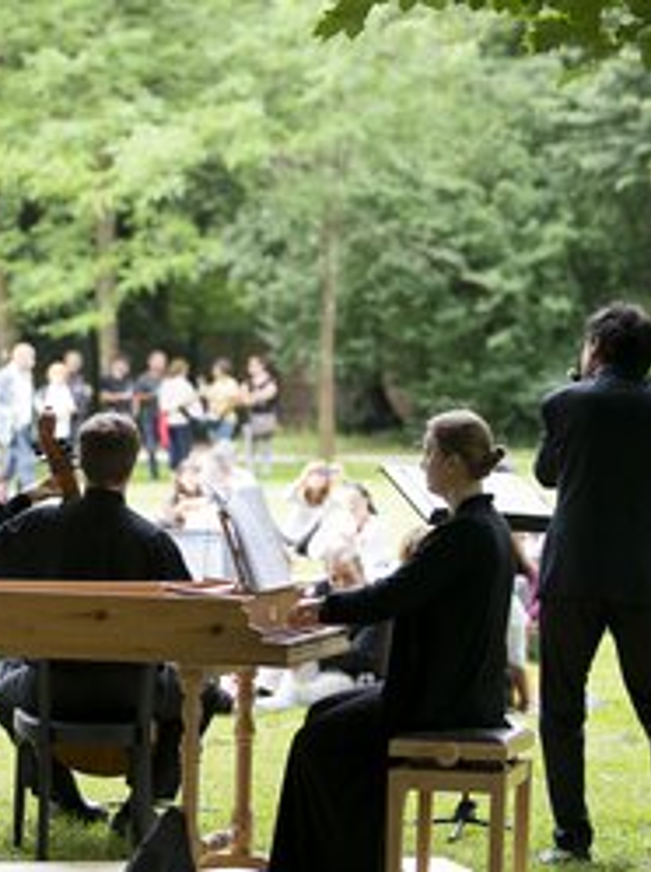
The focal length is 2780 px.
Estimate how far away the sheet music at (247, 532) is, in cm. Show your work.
Opposite edges: (240, 486), (266, 590)
Real span ≈ 32.1 cm
Span in pixels = √((266 − 240)² + (590 − 486)²) = 107 px
Depth = focal length × real span ÷ span in pixels = 2780 × 32.1 ÷ 107 = 834.0 cm
